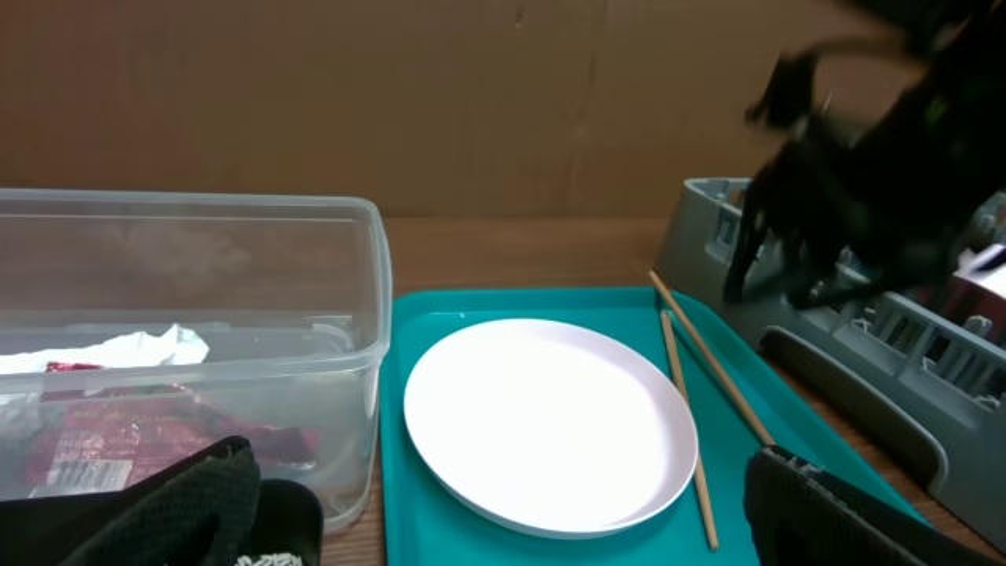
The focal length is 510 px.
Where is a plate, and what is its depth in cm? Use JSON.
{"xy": [550, 423], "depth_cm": 33.4}
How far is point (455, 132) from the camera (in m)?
0.58
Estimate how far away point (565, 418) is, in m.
0.34
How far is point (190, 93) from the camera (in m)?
0.49
